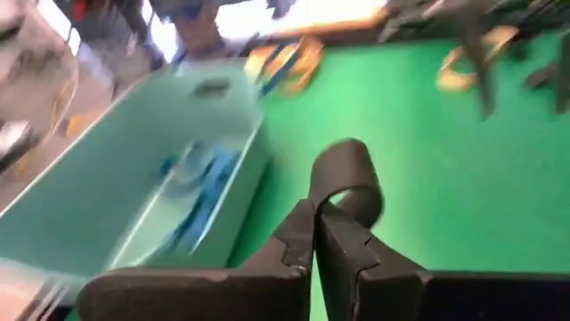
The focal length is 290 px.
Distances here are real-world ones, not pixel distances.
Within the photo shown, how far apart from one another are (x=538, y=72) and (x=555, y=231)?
226 millimetres

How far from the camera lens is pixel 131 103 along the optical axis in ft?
1.222

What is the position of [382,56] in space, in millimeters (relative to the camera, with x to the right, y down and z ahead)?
(166, -186, 501)

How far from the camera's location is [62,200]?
0.296 meters

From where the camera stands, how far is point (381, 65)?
482 mm

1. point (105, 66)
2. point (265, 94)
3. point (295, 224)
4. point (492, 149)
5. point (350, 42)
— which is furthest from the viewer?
point (105, 66)

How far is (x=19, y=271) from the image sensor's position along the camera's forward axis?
0.751 ft

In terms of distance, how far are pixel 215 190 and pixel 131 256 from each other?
123 millimetres

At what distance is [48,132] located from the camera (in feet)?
8.368

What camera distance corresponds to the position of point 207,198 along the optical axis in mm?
348

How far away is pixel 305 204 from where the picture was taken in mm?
97

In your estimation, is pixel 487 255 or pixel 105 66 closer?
pixel 487 255

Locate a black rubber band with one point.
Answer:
[346,178]

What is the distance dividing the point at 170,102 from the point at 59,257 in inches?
8.85

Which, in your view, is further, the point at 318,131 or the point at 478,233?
the point at 318,131

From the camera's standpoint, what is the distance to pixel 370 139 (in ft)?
1.220

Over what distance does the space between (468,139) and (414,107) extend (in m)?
0.085

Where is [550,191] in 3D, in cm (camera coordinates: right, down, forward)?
(24.7, 2.6, 26.7)
